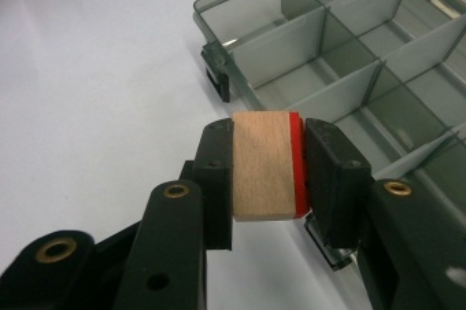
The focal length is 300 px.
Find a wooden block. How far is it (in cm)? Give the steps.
Position in the image: (269, 191)
Edges: (270, 111), (270, 218)
Size in the image = 218 − 111 = 107 px
Actual size ≈ 3.5 cm
Depth = focal length × actual size ÷ size in the image = 300 × 3.5 ÷ 107 = 9.8 cm
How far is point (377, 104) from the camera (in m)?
0.171
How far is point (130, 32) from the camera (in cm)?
23.8
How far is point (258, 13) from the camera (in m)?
0.208
